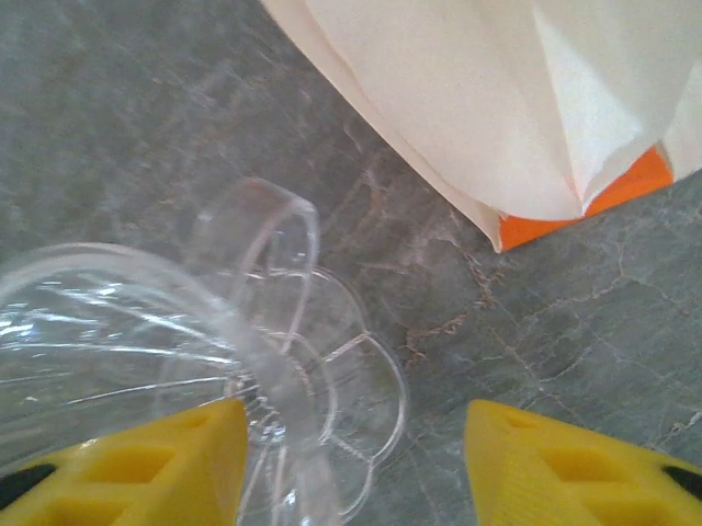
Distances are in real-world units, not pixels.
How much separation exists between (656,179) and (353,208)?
0.301 feet

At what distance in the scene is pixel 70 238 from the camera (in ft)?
0.636

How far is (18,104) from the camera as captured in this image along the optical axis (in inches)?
8.00

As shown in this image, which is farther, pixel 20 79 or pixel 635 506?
pixel 20 79

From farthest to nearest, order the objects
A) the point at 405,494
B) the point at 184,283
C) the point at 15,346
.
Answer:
the point at 15,346 → the point at 184,283 → the point at 405,494

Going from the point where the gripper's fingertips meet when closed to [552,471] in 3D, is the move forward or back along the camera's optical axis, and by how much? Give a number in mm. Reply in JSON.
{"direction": "back", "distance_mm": 31}

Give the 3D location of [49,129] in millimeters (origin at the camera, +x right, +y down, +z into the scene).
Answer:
(-142, -60, 198)

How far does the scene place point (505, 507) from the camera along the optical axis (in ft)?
0.231

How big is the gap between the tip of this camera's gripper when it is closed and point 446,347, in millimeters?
59

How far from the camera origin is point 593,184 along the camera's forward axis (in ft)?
0.348

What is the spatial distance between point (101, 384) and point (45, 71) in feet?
0.480

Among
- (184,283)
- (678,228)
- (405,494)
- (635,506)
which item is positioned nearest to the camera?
(635,506)

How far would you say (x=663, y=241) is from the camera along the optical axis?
12.4 centimetres

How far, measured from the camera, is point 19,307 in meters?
0.194

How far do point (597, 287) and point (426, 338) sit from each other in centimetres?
5.5

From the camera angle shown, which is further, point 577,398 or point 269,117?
point 269,117

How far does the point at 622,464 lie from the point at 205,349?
14.6cm

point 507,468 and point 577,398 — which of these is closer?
point 507,468

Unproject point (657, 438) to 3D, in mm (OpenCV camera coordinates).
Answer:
(89, 53, 125)

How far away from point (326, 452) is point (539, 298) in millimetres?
93

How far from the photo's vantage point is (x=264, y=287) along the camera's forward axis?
163mm

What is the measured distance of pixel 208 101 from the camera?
0.171 meters

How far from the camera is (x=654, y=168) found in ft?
0.388

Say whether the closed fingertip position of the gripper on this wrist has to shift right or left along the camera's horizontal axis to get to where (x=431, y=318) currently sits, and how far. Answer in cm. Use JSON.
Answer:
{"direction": "right", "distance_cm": 2.5}

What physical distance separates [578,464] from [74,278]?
0.203 m

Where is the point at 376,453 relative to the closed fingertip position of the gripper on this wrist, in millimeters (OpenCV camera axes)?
(7, 33, 58)

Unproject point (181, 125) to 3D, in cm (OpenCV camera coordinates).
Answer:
(-7.1, -5.5, 17.5)
